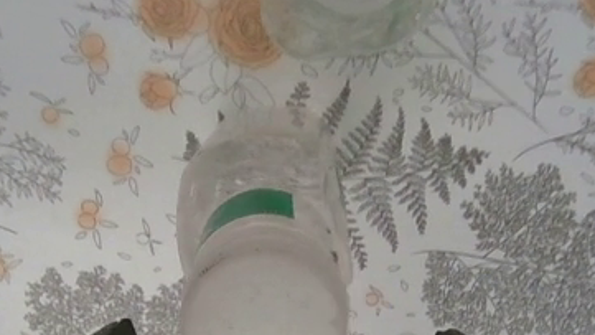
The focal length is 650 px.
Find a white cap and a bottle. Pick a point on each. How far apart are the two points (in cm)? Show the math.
White cap: at (266, 302), depth ≈ 15.1 cm
Bottle: at (262, 248), depth ≈ 15.2 cm
Gap across the image ≈ 1.3 cm
Depth gap = 15.2 − 15.1 = 0.1 cm
Distance = √(gap across the image² + depth gap²) = √(1.3² + 0.1²) = 1.3 cm
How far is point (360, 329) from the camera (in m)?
0.373
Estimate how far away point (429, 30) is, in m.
0.318
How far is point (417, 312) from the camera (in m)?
0.370
